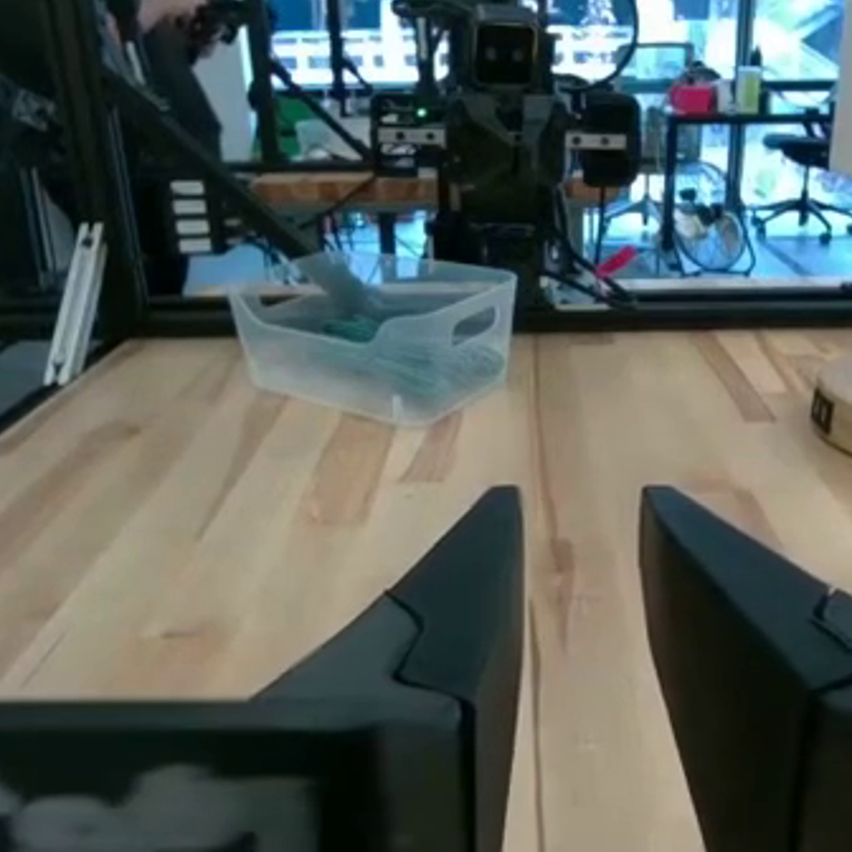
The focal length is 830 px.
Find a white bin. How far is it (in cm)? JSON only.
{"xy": [404, 374], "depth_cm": 56.6}
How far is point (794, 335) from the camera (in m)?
0.732
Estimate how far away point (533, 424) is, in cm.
57.2
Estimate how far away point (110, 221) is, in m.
0.719
